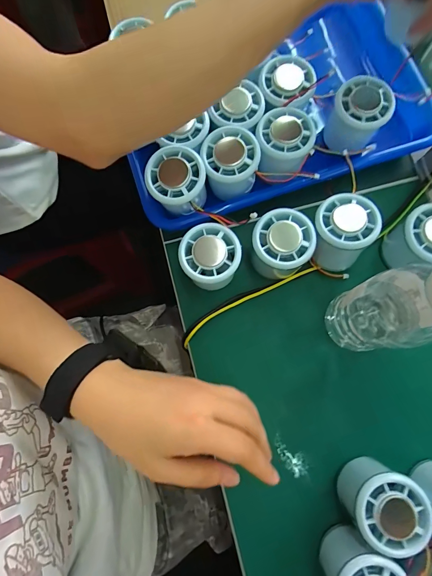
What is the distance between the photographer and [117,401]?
0.238 meters

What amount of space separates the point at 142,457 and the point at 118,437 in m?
0.023

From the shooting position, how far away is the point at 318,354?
335 mm

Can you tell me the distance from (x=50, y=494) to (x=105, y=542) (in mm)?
151

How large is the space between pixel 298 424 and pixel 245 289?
5.64 inches

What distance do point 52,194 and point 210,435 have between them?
46.5 centimetres

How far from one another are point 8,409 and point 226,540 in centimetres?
40.6

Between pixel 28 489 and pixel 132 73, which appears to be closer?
pixel 132 73

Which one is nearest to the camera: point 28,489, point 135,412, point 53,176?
point 135,412

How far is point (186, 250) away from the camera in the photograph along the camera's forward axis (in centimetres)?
30.7

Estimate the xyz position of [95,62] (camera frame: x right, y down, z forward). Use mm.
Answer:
(-78, -146, 212)

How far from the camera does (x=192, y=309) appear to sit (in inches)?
13.56

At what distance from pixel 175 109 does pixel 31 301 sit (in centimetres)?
22.2

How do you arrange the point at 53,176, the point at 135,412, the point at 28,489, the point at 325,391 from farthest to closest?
1. the point at 53,176
2. the point at 325,391
3. the point at 28,489
4. the point at 135,412

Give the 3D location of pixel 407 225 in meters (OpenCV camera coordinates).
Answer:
(0.176, -0.057, 0.301)

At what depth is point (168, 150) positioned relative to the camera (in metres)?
0.309

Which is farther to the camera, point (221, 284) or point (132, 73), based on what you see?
point (221, 284)

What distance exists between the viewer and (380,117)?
31.8 centimetres

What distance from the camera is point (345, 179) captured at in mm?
353

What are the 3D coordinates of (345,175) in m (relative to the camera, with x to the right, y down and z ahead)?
(0.139, -0.121, 0.351)

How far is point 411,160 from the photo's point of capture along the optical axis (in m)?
0.369

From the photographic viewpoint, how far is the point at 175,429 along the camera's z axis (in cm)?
22.3

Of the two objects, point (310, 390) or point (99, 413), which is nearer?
point (99, 413)
